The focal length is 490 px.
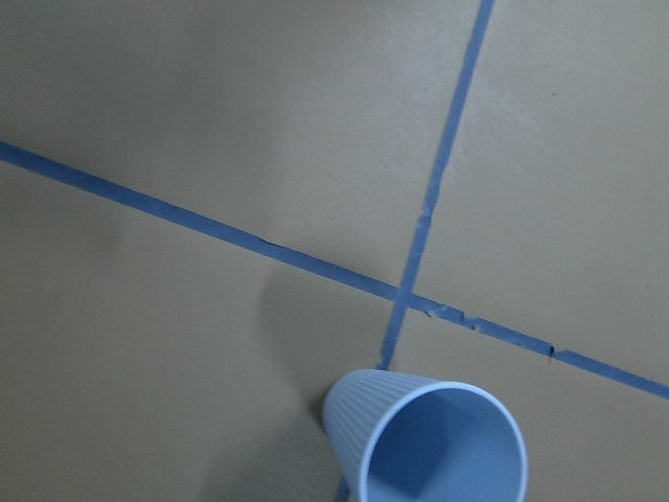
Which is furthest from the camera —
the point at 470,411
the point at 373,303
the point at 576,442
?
the point at 576,442

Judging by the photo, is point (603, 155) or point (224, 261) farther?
point (603, 155)

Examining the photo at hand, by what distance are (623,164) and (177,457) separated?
1.263 feet

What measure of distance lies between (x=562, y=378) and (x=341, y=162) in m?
0.228

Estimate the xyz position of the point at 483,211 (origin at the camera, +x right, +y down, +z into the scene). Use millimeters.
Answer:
(106, -30, 347)

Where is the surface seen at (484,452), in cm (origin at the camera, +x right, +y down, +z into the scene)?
(7.6, 10.1, 24.8)

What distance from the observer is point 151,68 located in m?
0.288

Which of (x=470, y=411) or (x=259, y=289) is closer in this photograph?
(x=470, y=411)

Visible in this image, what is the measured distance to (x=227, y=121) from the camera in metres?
0.299

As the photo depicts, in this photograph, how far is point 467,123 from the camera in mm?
346

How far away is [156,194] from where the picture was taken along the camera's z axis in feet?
0.940

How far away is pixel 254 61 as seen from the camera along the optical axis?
12.02 inches

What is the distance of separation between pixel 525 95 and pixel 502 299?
0.152 meters

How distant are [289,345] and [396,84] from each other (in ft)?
0.621

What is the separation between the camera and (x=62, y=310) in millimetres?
270

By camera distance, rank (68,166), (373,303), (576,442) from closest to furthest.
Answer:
(68,166)
(373,303)
(576,442)

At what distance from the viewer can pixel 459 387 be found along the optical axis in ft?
0.720

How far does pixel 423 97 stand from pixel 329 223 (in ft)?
0.368

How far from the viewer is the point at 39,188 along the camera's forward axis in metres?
0.269

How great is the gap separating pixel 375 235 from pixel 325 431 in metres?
0.130

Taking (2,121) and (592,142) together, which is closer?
(2,121)

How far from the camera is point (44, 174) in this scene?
0.270 metres

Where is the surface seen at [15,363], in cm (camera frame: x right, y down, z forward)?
(-17.3, 5.9, 26.3)
